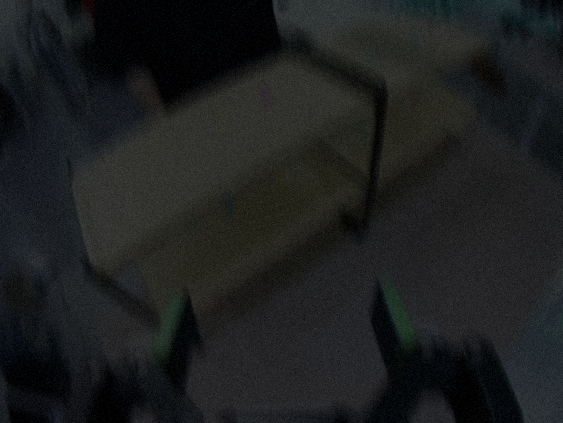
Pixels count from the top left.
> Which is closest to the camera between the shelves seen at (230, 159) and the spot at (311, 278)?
The closer one is the shelves seen at (230, 159).
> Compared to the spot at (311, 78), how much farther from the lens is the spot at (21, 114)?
Estimated 303.8 centimeters.
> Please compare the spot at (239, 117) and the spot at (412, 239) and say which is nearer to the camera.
It looks like the spot at (239, 117) is nearer.
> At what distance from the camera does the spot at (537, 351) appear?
Close to 45.2 centimeters.
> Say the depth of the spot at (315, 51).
Its depth is about 44.9 centimeters.
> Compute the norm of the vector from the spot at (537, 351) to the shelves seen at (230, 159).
67.6 centimeters or so.
